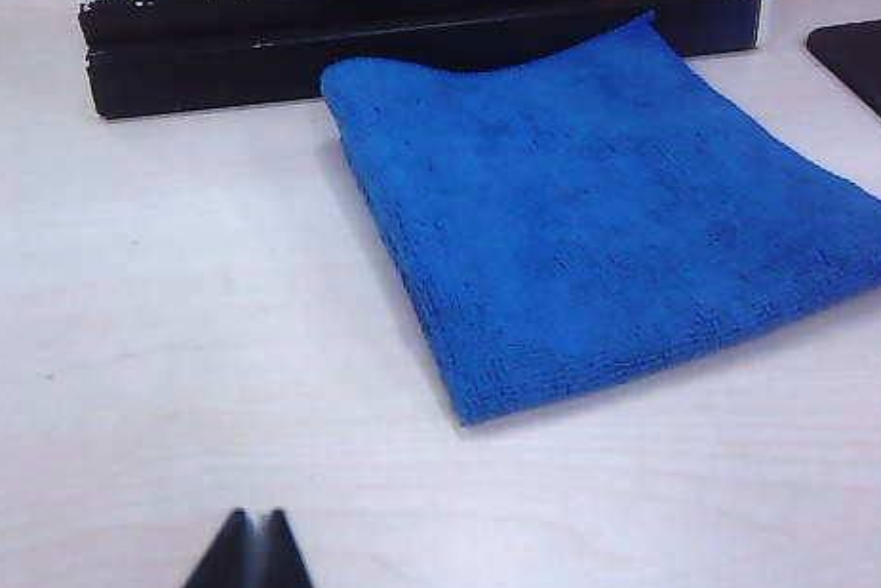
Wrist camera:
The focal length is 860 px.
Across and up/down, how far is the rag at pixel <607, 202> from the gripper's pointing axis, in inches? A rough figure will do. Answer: right 4 inches; down 3 inches
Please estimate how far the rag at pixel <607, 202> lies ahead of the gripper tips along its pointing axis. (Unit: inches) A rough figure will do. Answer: 7 inches
